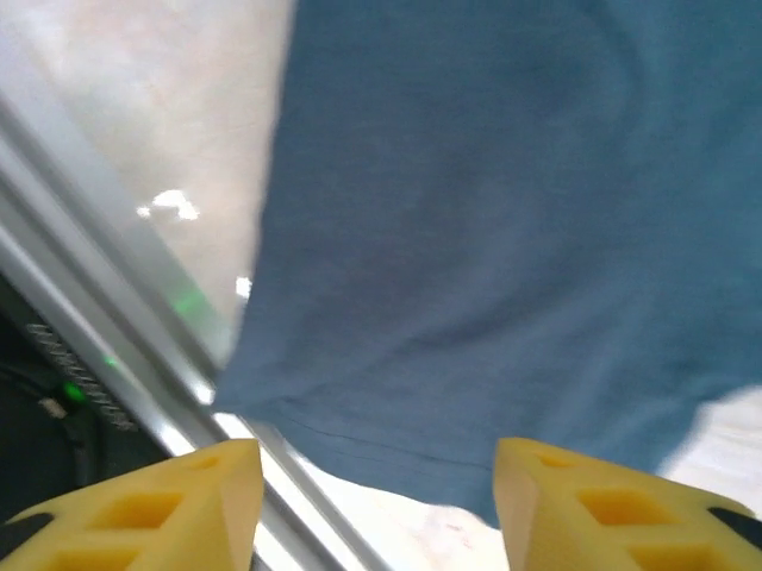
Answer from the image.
[request] Someone facing the camera is told to glance toward the t-shirt at pixel (500, 238). With 12 o'clock straight ahead, should they glance nearer 3 o'clock or 9 o'clock?
[reply] 9 o'clock.
[request] To bring the rail at pixel (119, 345) within the gripper's grasp, should the gripper travel toward the camera image's right side?
[reply] No.
